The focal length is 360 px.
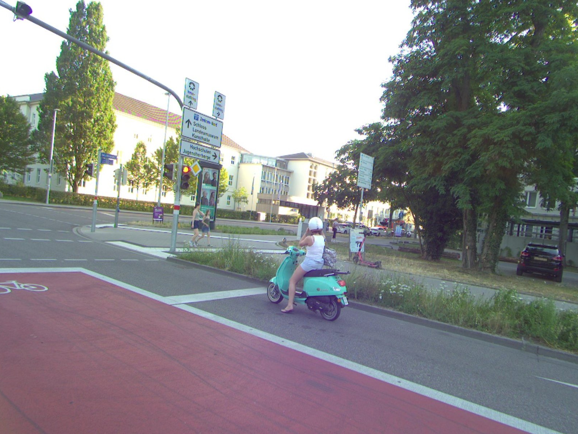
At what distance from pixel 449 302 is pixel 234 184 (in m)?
71.9

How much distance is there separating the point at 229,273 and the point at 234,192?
54.1m

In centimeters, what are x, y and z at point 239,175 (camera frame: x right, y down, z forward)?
(-1046, -853, 7708)

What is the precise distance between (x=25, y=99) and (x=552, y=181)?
224 ft

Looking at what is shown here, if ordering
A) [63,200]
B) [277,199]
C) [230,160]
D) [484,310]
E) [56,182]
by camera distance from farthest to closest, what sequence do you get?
[230,160]
[277,199]
[56,182]
[63,200]
[484,310]

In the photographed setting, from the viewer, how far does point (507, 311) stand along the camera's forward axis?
21.4 feet

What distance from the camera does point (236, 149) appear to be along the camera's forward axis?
7607cm

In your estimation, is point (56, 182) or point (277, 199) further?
point (277, 199)

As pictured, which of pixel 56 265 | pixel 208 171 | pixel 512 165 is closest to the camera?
pixel 56 265

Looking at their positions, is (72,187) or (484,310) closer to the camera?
(484,310)

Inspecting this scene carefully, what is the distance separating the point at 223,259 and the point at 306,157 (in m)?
70.6

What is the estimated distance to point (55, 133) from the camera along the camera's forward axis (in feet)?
125

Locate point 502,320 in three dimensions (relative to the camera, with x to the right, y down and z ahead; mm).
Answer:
(3940, 1843, 6354)

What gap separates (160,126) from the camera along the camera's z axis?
60556mm

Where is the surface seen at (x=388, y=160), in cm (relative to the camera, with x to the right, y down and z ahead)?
(516, -282, 1826)

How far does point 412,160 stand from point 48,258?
15240 mm

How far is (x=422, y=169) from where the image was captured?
16.3 metres

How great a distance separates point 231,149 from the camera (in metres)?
74.9

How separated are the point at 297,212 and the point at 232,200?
1622cm

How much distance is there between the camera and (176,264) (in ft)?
35.3

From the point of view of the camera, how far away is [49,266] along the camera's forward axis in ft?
26.0

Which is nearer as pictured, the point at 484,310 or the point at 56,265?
the point at 484,310

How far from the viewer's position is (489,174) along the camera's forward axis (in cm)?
1251
